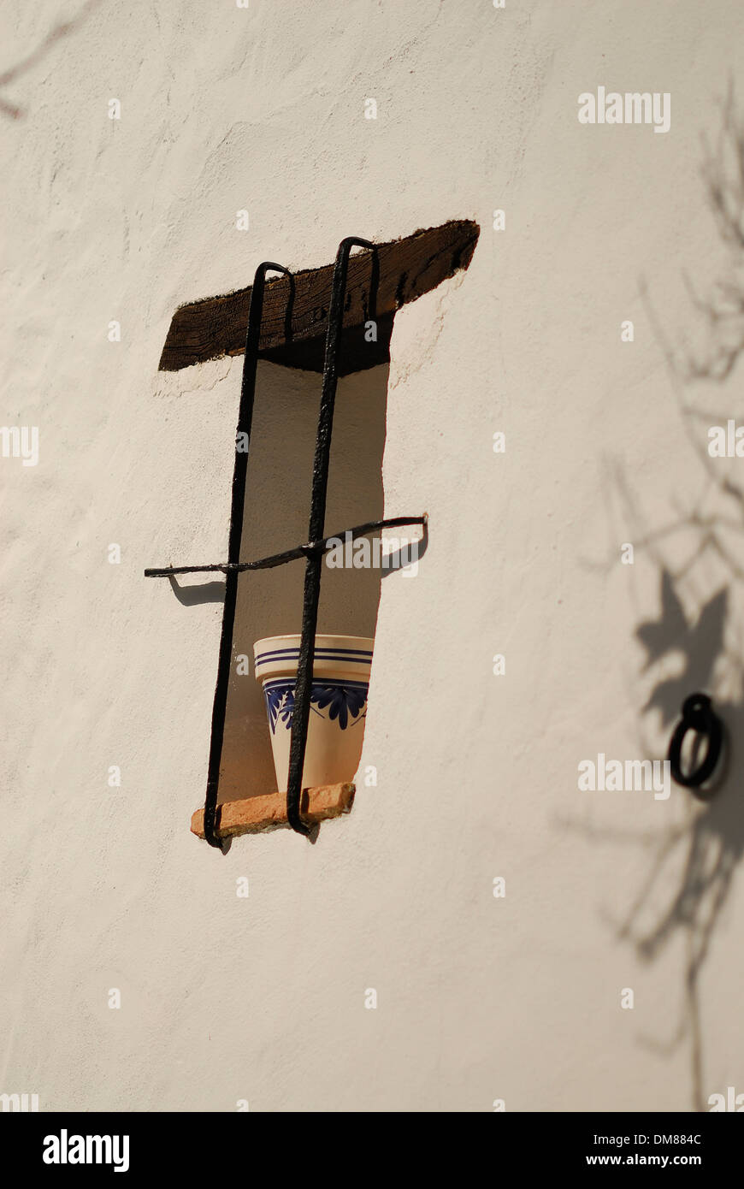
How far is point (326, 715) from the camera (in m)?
2.283
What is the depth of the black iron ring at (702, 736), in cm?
168.1
